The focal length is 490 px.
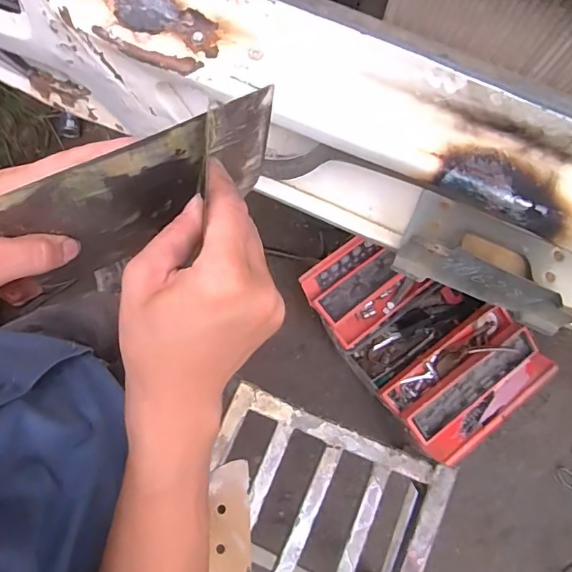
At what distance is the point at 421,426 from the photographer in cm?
138.2

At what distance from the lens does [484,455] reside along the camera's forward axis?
59.59 inches

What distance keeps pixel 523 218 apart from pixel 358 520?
0.418 meters

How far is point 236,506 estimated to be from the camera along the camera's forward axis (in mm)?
559

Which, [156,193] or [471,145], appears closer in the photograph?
[156,193]

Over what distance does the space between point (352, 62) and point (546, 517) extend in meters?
1.441

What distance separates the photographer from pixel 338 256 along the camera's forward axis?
1391 mm

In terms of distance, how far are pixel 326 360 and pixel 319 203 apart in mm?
822

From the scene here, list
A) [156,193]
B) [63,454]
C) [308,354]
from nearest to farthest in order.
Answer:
[156,193] < [63,454] < [308,354]

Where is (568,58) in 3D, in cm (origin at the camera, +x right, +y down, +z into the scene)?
(34.0, -27.3, 59.8)

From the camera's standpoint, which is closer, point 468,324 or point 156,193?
point 156,193

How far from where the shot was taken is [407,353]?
153.4cm

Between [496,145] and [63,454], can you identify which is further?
[496,145]

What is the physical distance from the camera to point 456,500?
138.4 centimetres

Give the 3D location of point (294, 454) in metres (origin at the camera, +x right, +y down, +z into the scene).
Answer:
(0.025, 0.517, 1.515)

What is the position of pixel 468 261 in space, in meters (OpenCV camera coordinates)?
(0.284, -0.037, 0.773)

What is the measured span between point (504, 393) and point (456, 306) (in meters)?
0.293

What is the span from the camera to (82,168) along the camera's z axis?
270 millimetres

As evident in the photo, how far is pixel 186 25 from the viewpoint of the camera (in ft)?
2.088

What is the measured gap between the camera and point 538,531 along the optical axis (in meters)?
1.449

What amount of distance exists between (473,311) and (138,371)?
55.41 inches

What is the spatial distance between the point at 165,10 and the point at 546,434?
151.3 centimetres

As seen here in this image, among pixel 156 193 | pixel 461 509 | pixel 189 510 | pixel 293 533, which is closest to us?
pixel 189 510
